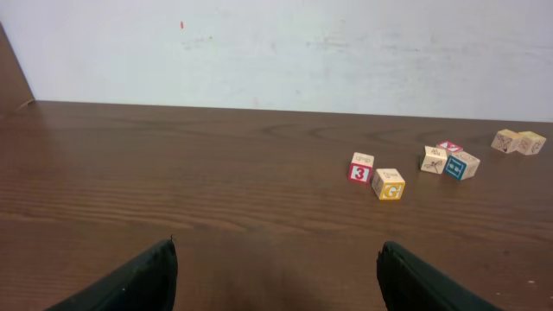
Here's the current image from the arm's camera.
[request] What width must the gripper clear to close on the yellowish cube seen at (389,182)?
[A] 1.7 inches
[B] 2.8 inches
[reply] A
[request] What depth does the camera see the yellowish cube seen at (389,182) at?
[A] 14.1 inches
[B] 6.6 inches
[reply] A
